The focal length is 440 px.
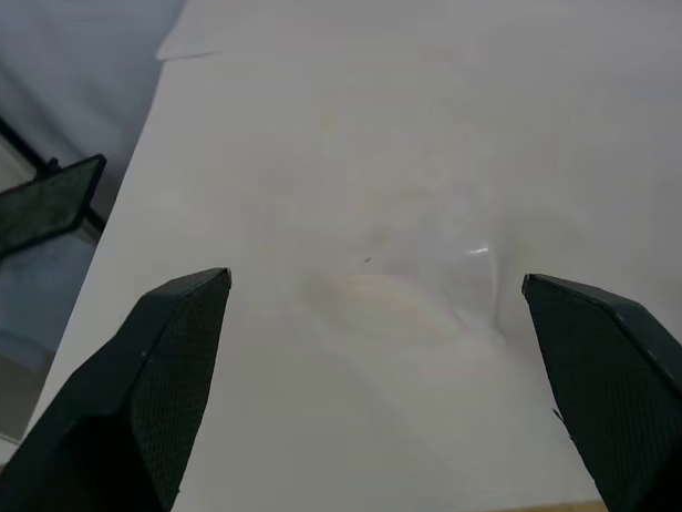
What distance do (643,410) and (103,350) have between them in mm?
81

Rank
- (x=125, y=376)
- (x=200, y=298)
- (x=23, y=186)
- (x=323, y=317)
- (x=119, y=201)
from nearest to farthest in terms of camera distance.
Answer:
(x=125, y=376)
(x=200, y=298)
(x=323, y=317)
(x=119, y=201)
(x=23, y=186)

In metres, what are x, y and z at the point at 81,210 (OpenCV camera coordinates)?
(-0.443, -0.078, 0.743)

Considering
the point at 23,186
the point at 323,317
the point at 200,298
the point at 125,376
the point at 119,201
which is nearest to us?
the point at 125,376

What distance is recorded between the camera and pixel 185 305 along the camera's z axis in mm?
76

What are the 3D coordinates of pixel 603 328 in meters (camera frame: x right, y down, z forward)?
(0.044, 0.012, 0.072)

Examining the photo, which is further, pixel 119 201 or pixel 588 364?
pixel 119 201

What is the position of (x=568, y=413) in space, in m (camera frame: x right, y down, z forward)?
(0.044, 0.031, 0.084)

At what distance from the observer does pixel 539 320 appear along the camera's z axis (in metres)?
0.098

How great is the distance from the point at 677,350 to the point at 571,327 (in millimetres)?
19

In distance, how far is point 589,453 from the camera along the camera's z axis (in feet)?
0.251

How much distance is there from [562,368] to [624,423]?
19 millimetres

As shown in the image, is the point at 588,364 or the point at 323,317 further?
the point at 323,317

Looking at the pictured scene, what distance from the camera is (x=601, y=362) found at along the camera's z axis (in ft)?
0.239

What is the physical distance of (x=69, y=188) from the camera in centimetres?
77.8

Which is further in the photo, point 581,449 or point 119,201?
point 119,201

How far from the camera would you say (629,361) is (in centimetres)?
6.6

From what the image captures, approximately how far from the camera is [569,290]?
3.34 inches

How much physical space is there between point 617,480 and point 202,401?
0.073 m

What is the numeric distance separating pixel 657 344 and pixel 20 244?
0.902 metres

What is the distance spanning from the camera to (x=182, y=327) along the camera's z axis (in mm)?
73

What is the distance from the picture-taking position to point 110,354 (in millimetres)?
63
